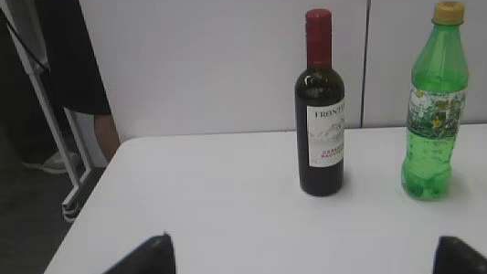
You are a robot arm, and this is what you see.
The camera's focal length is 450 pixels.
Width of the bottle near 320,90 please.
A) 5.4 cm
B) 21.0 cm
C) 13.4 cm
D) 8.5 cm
A
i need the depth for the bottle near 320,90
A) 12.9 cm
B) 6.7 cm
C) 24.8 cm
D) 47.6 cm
D
